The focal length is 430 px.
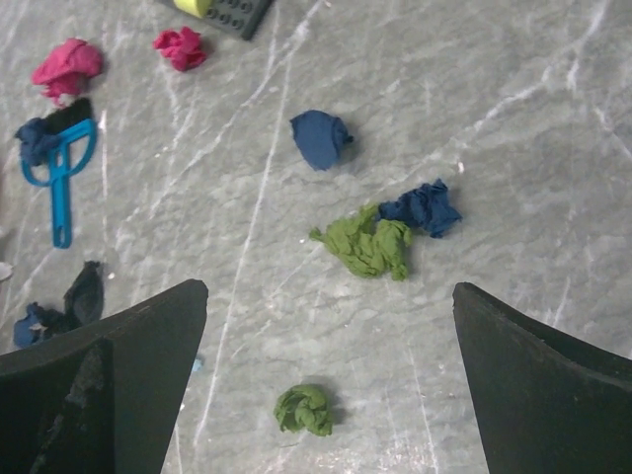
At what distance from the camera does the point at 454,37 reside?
1.009 feet

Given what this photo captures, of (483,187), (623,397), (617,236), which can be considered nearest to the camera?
(623,397)

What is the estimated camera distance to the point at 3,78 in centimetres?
54.5

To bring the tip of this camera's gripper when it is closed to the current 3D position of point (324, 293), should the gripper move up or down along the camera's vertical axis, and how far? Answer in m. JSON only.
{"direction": "down", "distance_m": 0.024}

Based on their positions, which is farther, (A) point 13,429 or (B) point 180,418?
(B) point 180,418

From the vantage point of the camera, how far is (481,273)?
0.276m

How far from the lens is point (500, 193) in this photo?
0.911 feet

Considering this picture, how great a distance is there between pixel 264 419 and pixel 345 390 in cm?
7.0

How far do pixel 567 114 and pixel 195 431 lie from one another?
1.187 ft

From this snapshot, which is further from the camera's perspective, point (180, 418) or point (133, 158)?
point (133, 158)

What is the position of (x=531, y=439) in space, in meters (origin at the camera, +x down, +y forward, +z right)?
(0.041, 0.084, 0.044)

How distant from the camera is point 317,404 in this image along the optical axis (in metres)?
0.287

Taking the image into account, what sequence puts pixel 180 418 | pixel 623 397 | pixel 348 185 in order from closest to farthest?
1. pixel 623 397
2. pixel 348 185
3. pixel 180 418

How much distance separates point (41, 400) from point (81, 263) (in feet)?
1.339

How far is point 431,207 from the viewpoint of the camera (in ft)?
0.916

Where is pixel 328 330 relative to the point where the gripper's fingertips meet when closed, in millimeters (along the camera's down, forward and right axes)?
(50, 166, 5)

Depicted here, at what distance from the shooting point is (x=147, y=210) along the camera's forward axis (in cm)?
40.9

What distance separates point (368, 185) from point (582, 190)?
5.58 inches

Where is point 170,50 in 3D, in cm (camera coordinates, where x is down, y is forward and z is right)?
(-17.4, 40.6, -13.5)

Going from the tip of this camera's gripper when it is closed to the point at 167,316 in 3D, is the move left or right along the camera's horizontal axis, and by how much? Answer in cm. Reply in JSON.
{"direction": "left", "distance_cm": 4.5}

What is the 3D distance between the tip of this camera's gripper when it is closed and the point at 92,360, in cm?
7.9

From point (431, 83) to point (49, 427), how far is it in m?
0.305

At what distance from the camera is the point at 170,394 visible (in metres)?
0.123

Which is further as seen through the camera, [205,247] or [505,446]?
[205,247]

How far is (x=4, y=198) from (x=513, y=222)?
53.8 cm

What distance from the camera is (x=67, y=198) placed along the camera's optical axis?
459 millimetres

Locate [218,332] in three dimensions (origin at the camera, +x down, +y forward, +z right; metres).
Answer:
(0.078, 0.356, -0.079)
